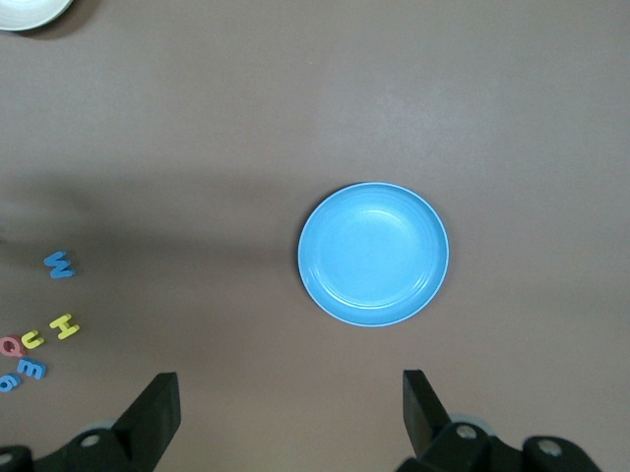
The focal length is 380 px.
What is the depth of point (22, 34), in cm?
47.7
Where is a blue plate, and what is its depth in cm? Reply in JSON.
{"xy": [372, 250], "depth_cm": 51.7}
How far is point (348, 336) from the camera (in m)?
0.552
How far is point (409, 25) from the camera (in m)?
0.460
